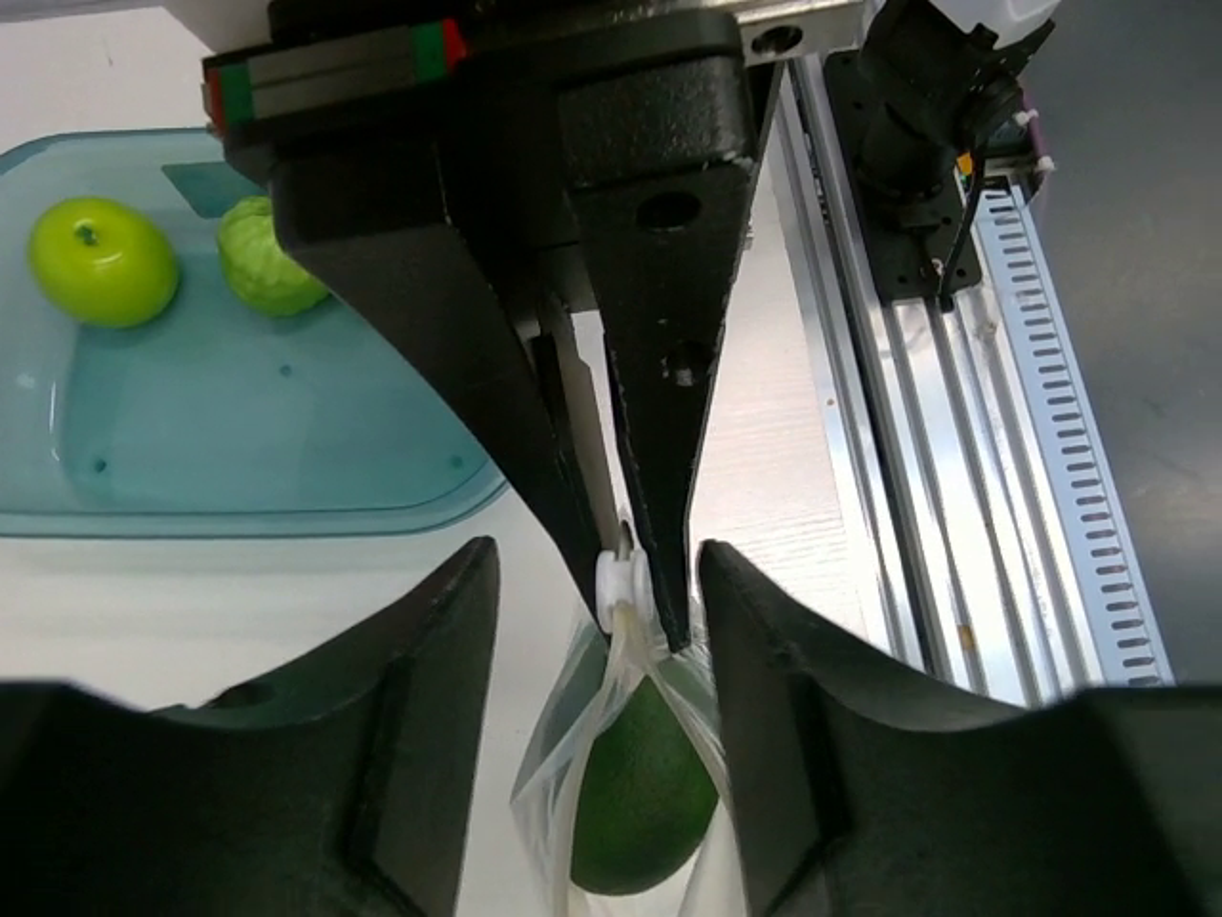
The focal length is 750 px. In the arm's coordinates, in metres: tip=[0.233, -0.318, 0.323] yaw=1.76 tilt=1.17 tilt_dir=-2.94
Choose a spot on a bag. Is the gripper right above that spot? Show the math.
Bag: at (638, 650)
Spot straight below the gripper: (604, 561)
Error right in the picture: about 0.007 m
Error up in the picture: about -0.017 m
Picture right, in the arm's axes = (cos(yaw), sin(yaw)) = (cos(1.76), sin(1.76)) = (-0.188, 0.982)
Picture up, in the arm's axes = (-sin(yaw), cos(yaw)) = (-0.982, -0.188)
Move = error right * picture right + error up * picture up = 0.007 * (-0.188, 0.982) + (-0.017) * (-0.982, -0.188) = (0.015, 0.010) m
Target = tip + move = (0.233, -0.318) + (0.015, 0.010) = (0.248, -0.308) m
Distance to move = sqrt(0.015^2 + 0.010^2) = 0.018 m
Lined up (within 0.02 m)? 0.018 < 0.02, so yes
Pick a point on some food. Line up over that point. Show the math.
Food: at (270, 281)
Spot straight below the gripper: (604, 561)
Error right in the picture: about -0.212 m
Error up in the picture: about 0.212 m
Picture right, in the arm's axes = (cos(yaw), sin(yaw)) = (cos(1.76), sin(1.76)) = (-0.188, 0.982)
Picture up, in the arm's axes = (-sin(yaw), cos(yaw)) = (-0.982, -0.188)
Move = error right * picture right + error up * picture up = -0.212 * (-0.188, 0.982) + 0.212 * (-0.982, -0.188) = (-0.168, -0.248) m
Target = tip + move = (0.233, -0.318) + (-0.168, -0.248) = (0.065, -0.566) m
Distance to move = sqrt((-0.168)^2 + (-0.248)^2) = 0.300 m
Lined up before the move (within 0.02 m)? 0.300 >= 0.02, so no
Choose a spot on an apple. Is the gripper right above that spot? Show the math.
Apple: at (104, 262)
Spot straight below the gripper: (604, 561)
Error right in the picture: about -0.315 m
Error up in the picture: about 0.223 m
Picture right, in the arm's axes = (cos(yaw), sin(yaw)) = (cos(1.76), sin(1.76)) = (-0.188, 0.982)
Picture up, in the arm's axes = (-sin(yaw), cos(yaw)) = (-0.982, -0.188)
Move = error right * picture right + error up * picture up = -0.315 * (-0.188, 0.982) + 0.223 * (-0.982, -0.188) = (-0.160, -0.351) m
Target = tip + move = (0.233, -0.318) + (-0.160, -0.351) = (0.073, -0.669) m
Distance to move = sqrt((-0.160)^2 + (-0.351)^2) = 0.386 m
Lined up (within 0.02 m)? 0.386 >= 0.02, so no
